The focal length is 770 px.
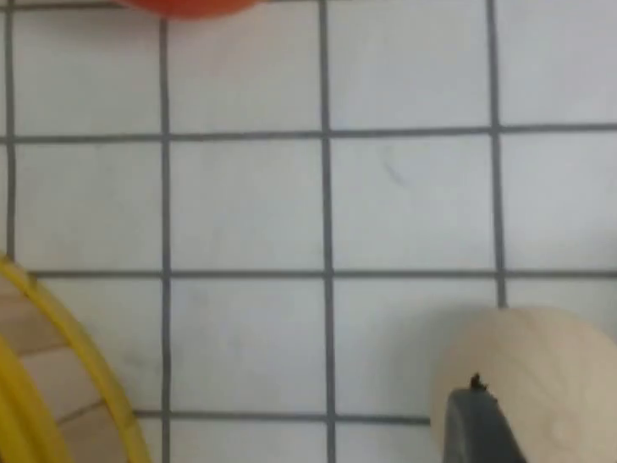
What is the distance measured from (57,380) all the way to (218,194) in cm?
7.2

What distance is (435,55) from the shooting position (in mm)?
228

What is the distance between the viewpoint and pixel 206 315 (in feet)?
0.732

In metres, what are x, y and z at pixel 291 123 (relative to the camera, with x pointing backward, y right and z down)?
(-0.228, -0.005, -0.032)

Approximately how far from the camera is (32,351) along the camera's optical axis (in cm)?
18.4

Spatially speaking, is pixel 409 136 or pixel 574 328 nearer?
pixel 574 328

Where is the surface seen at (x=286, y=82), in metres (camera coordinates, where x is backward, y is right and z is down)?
(-0.229, -0.007, -0.044)

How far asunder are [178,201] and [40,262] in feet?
0.151

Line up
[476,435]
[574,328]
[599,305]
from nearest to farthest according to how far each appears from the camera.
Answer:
[476,435] → [574,328] → [599,305]

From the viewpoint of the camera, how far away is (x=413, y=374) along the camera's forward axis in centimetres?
21.9

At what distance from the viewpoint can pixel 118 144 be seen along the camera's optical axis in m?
0.229

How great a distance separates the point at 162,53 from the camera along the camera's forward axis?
0.231 meters

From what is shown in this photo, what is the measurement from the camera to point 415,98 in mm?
227

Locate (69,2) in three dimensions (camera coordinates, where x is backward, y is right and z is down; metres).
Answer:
(-0.234, -0.073, -0.070)

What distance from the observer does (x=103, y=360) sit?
0.222 m

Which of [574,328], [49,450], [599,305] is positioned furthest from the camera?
[599,305]

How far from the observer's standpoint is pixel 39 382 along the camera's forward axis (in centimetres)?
17.6

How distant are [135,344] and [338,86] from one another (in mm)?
97

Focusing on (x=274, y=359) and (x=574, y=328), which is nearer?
(x=574, y=328)

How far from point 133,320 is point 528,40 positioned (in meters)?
0.140

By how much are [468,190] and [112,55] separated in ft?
0.372

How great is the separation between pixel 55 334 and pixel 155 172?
0.056m
